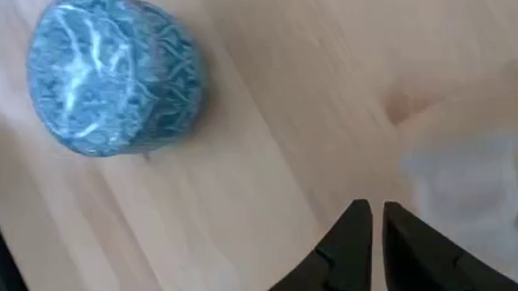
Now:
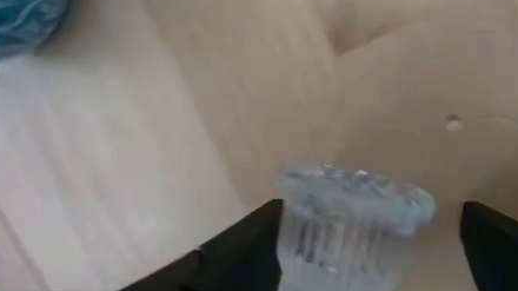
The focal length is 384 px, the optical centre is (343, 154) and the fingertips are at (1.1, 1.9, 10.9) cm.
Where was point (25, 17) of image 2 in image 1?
[182, 117]
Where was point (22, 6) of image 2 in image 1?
[182, 110]
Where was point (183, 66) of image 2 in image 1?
[280, 139]
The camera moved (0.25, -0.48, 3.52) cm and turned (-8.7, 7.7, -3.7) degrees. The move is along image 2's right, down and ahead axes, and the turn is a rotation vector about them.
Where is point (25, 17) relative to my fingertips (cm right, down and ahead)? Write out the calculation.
In image 1: (182, 117)
Lens distortion: small
With the camera's turn undone = (182, 117) rotated by (8.7, -7.7, 3.7) degrees = (116, 39)
Disparity in x = 116 - 25 = 91 px
Pixels from centre = 116 - 343 = -227 px
Depth = (focal length · move right - pixels from centre · move ahead) / disparity = (384 · 0.25 - (-227) · 3.52) / 91 = (96 - (-799.04)) / 91 = 895.04 / 91 = 9.8 cm
Right of the camera ≈ -8.3 cm
Down from the camera ≈ -3.6 cm
From the fingertips = (right, down, depth) - fingertips = (-8.3, -3.6, 9.8) - (1.1, 1.9, 10.9) = (-9.4, -5.5, -1.1) cm
Between the fingers? no
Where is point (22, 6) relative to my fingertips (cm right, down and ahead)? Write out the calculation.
In image 1: (182, 110)
Lens distortion: small
With the camera's turn undone = (182, 110) rotated by (8.7, -7.7, 3.7) degrees = (116, 31)
Disparity in x = 116 - 22 = 94 px
Pixels from centre = 116 - 343 = -227 px
Depth = (focal length · move right - pixels from centre · move ahead) / disparity = (384 · 0.25 - (-227) · 3.52) / 94 = (96 - (-799.04)) / 94 = 895.04 / 94 = 9.5 cm
Right of the camera = (x - centre x) · depth / focal length = (22 - 343) · 9.5 / 384 = -7.9 cm
Down from the camera = (y - centre y) · depth / focal length = (6 - 154) · 9.5 / 384 = -3.7 cm
From the fingertips = (right, down, depth) - fingertips = (-7.9, -3.7, 9.5) - (1.1, 1.9, 10.9) = (-9.0, -5.6, -1.4) cm
Between the fingers? no
